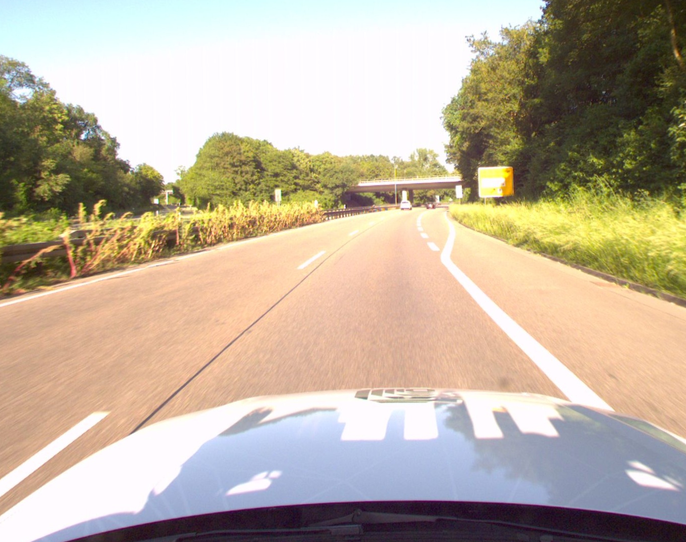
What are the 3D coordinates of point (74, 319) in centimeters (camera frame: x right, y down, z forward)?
(-319, 53, 640)

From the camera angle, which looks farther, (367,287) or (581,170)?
(581,170)

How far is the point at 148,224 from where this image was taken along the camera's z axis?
1296 cm

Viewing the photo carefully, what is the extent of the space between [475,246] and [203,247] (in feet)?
27.8

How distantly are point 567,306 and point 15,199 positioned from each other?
5964 cm

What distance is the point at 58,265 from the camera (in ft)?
34.8

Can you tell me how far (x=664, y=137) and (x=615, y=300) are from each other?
36.5 ft

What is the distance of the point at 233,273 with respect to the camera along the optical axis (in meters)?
10.2

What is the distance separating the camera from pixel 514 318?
6218mm

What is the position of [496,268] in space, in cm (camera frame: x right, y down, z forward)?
(334, -5, 1038)

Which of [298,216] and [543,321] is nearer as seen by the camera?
[543,321]

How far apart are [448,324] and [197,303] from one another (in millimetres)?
3545

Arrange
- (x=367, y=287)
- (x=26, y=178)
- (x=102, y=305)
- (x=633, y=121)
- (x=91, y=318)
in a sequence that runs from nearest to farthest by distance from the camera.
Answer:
(x=91, y=318) → (x=102, y=305) → (x=367, y=287) → (x=633, y=121) → (x=26, y=178)

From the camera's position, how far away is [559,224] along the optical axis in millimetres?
13406

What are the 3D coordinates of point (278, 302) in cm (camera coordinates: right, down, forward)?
(-90, 41, 741)

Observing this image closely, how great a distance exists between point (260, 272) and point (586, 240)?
24.2 feet

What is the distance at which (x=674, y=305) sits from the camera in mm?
6790

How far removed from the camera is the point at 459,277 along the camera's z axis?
9.49 metres

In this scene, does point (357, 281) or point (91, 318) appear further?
point (357, 281)

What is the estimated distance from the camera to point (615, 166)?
58.8 ft

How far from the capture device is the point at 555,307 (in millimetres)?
6635

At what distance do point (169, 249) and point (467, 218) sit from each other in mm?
22809

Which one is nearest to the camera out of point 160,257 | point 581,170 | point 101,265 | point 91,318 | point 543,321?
point 543,321
